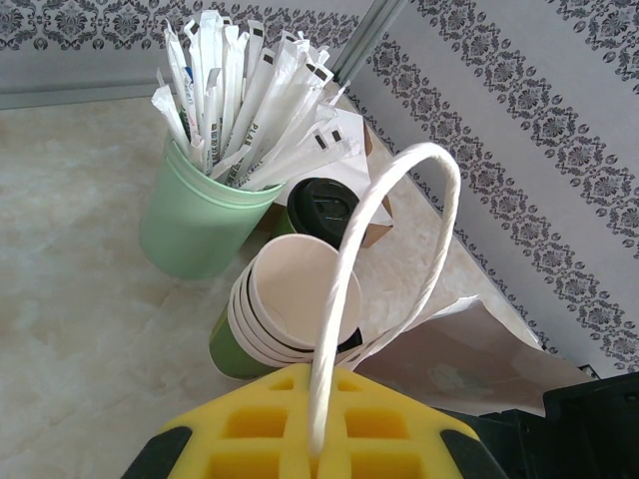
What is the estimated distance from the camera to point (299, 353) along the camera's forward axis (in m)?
0.276

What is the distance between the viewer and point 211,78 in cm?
24.1

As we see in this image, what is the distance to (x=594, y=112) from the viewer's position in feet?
1.866

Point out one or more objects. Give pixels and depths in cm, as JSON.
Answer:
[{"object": "round black lid", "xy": [320, 208], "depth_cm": 38.2}]

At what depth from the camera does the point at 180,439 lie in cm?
6.1

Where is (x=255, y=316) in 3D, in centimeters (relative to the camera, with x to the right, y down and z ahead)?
(-3.9, 5.1, 26.9)

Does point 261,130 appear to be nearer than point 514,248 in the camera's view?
Yes

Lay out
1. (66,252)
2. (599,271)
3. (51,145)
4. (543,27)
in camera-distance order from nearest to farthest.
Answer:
(66,252) → (51,145) → (543,27) → (599,271)

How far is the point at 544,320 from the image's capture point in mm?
719

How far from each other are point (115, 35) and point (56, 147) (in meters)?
0.157

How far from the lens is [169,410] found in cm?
34.0

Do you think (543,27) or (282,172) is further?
(543,27)

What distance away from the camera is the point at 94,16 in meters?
0.426

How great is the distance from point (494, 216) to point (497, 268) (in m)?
0.105

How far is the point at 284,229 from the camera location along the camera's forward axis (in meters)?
0.398

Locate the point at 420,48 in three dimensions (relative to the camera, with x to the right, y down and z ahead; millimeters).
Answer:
(196, -353, 708)

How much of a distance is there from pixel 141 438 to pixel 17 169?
0.282 metres

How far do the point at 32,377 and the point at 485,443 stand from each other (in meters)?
0.328
